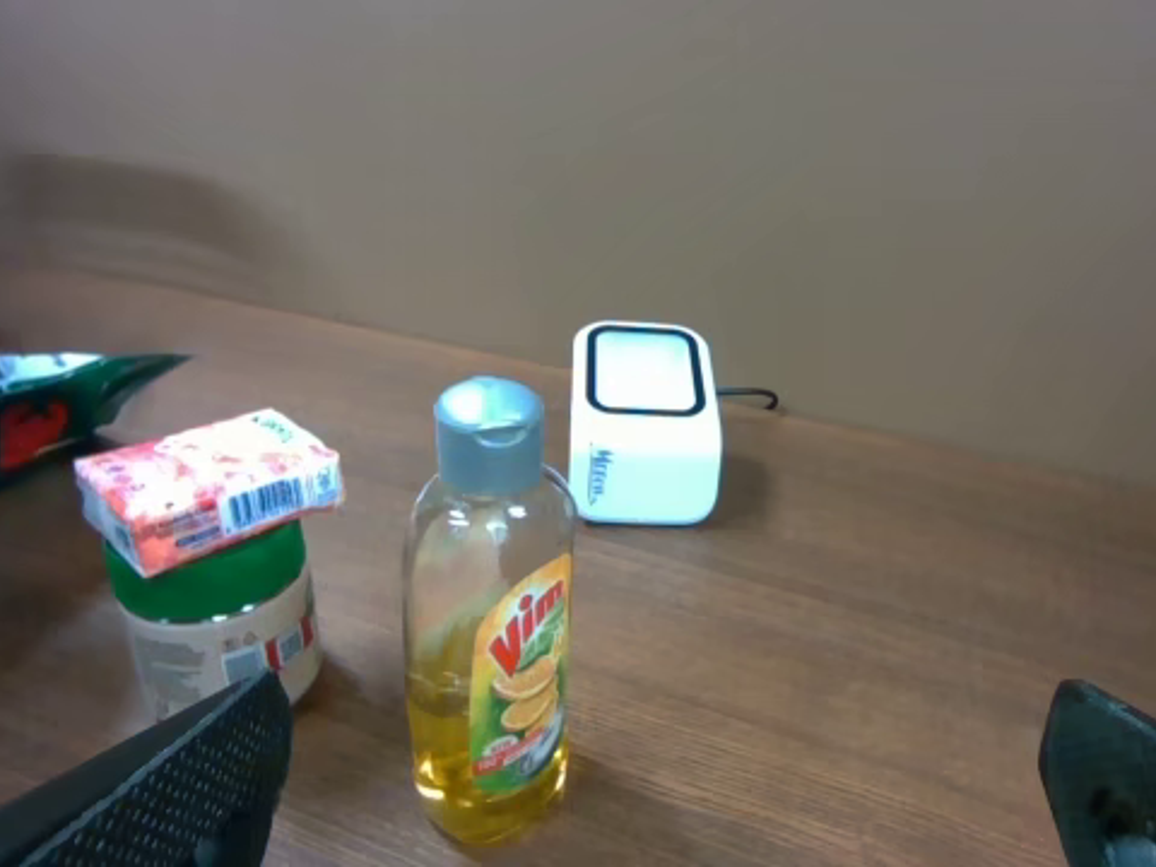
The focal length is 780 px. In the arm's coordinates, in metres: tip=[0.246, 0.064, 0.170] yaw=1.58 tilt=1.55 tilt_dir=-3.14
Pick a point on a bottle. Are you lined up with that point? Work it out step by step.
Bottle: at (490, 533)
Spot straight below the gripper: below the image
Gap right in the image ≈ -0.046 m
Gap up in the image ≈ 0.121 m
Image right, in the arm's axes = (cos(yaw), sin(yaw)) = (cos(1.58), sin(1.58)) = (-0.009, 1.000)
Image up, in the arm's axes = (-sin(yaw), cos(yaw)) = (-1.000, -0.009)
Move = gap right × image right + gap up × image up = -0.046 × (-0.009, 1.000) + 0.121 × (-1.000, -0.009) = (-0.121, -0.047) m
Target = tip + move = (0.246, 0.064) + (-0.121, -0.047) = (0.125, 0.017) m
Distance to move = √((-0.121)² + (-0.047)²) = 0.130 m
Lined up (within 0.02 m)? 0.130 ≥ 0.02, so no
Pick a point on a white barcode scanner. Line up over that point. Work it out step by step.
White barcode scanner: at (644, 466)
Spot straight below the gripper: below the image
Gap right in the image ≈ 0.000 m
Gap up in the image ≈ 0.330 m
Image right, in the arm's axes = (cos(yaw), sin(yaw)) = (cos(1.58), sin(1.58)) = (-0.009, 1.000)
Image up, in the arm's axes = (-sin(yaw), cos(yaw)) = (-1.000, -0.009)
Move = gap right × image right + gap up × image up = 0.000 × (-0.009, 1.000) + 0.330 × (-1.000, -0.009) = (-0.330, -0.003) m
Target = tip + move = (0.246, 0.064) + (-0.330, -0.003) = (-0.084, 0.061) m
Distance to move = √((-0.330)² + (-0.003)²) = 0.330 m
Lined up before the move (within 0.02 m)? 0.330 ≥ 0.02, so no
